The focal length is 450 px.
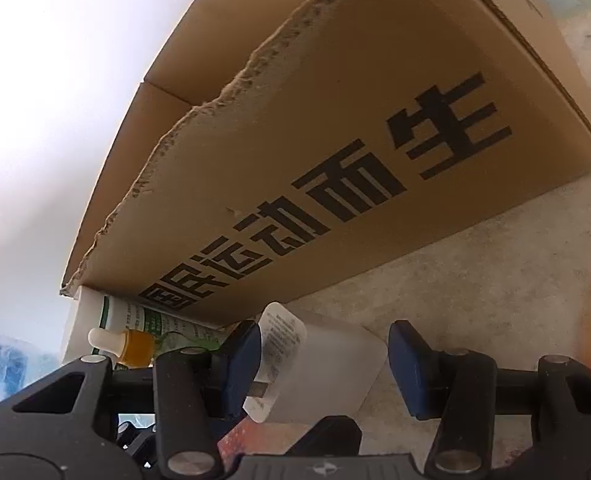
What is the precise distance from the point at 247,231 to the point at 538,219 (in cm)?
10.8

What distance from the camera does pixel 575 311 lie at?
119 millimetres

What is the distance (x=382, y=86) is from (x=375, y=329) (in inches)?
4.55

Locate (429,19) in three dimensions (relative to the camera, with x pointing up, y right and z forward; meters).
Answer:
(0.047, 0.028, 0.086)

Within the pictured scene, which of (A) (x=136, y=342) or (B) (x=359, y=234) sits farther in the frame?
(A) (x=136, y=342)

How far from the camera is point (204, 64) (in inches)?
14.37

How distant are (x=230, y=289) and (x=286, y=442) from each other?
84 millimetres

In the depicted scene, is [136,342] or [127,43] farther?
[127,43]

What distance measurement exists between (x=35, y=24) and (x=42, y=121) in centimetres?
27.0

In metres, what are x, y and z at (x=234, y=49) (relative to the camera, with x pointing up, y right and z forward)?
(0.154, -0.052, 0.348)

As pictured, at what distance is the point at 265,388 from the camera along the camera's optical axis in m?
0.137

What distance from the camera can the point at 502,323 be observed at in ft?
0.462

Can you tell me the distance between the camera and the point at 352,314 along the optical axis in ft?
0.680

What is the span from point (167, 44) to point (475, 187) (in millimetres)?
305

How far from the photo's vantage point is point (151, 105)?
383 mm

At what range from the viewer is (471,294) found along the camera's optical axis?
156 millimetres

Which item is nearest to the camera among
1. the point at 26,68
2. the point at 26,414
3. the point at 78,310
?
the point at 26,414

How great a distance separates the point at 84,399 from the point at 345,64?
90 millimetres

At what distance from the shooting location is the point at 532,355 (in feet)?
0.416

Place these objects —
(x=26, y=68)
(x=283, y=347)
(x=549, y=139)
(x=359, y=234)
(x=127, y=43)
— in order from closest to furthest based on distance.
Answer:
1. (x=549, y=139)
2. (x=283, y=347)
3. (x=359, y=234)
4. (x=26, y=68)
5. (x=127, y=43)

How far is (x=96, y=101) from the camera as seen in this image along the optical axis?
941mm

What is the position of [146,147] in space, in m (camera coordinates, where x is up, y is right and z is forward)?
(0.077, -0.126, 0.366)
